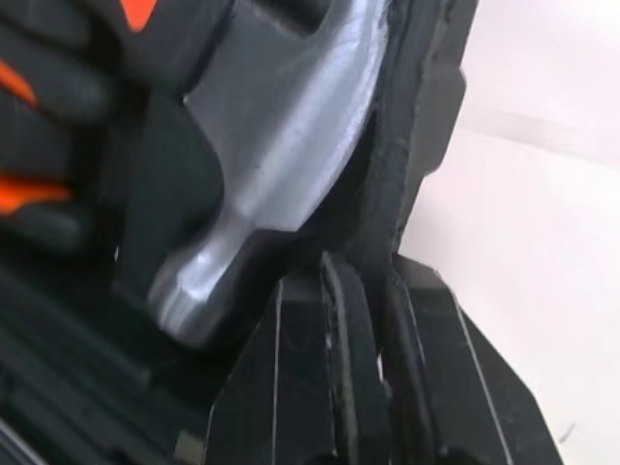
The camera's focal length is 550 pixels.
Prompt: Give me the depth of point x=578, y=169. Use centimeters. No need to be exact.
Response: 19 centimeters

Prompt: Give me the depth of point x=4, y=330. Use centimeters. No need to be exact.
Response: 14 centimeters

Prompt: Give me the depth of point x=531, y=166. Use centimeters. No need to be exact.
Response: 20 centimeters

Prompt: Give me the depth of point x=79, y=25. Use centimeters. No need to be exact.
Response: 13 centimeters

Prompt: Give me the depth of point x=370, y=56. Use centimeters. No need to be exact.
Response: 8 centimeters

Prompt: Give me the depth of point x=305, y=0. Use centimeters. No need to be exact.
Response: 10 centimeters

